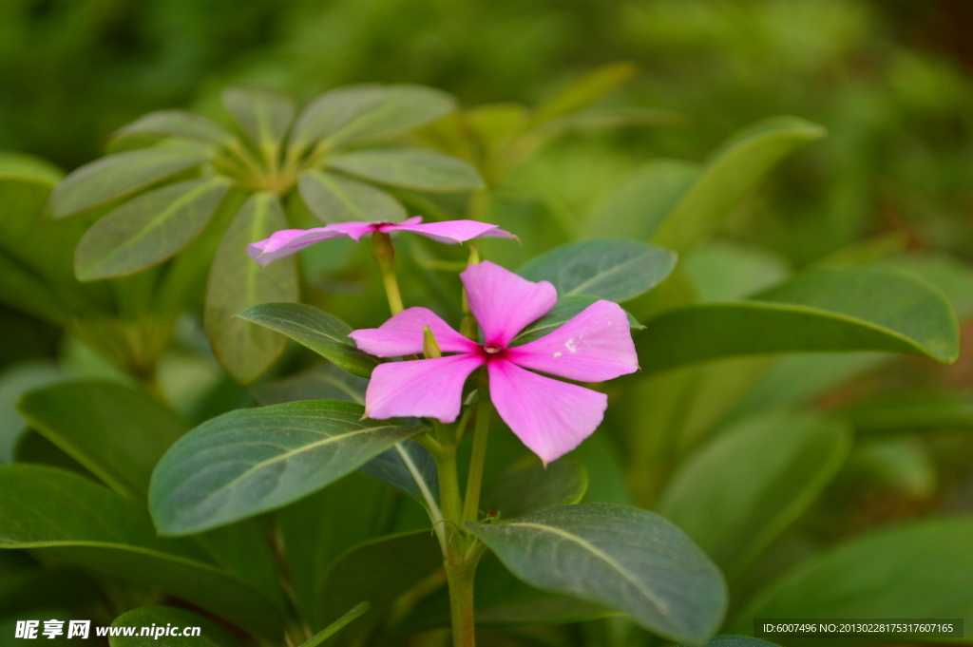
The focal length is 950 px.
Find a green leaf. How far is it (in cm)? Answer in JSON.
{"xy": [810, 321], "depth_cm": 18.3}
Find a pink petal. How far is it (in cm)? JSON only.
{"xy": [583, 347], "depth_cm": 13.7}
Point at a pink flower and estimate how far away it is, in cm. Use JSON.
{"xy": [505, 365], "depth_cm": 13.8}
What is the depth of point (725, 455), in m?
0.24
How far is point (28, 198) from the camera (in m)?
0.20
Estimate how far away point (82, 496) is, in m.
0.17
